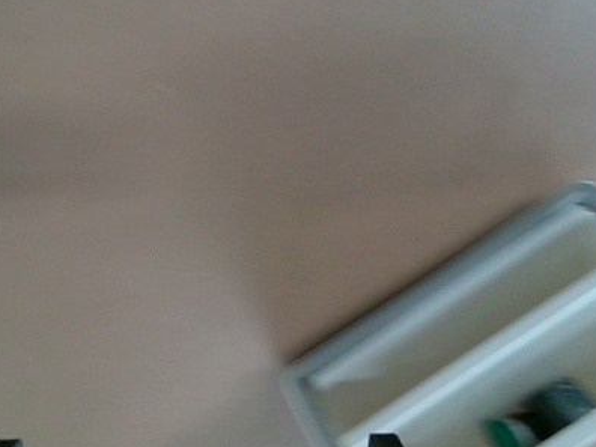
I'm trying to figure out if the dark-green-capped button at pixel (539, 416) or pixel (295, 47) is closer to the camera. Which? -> pixel (295, 47)
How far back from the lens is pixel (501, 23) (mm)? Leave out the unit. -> 352
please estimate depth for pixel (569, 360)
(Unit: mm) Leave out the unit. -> 447
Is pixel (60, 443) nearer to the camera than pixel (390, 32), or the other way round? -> pixel (390, 32)
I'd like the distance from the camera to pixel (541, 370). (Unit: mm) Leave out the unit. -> 439
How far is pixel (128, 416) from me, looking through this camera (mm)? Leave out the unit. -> 435
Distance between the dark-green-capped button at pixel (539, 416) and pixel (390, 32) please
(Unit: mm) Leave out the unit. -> 312
